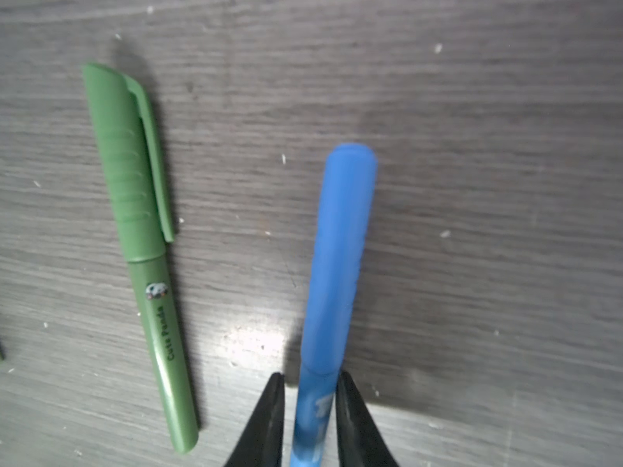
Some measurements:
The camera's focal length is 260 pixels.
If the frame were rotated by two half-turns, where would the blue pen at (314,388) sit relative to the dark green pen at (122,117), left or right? right
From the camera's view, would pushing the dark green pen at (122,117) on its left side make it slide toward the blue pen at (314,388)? yes
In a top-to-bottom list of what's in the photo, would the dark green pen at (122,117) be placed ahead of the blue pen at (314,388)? yes
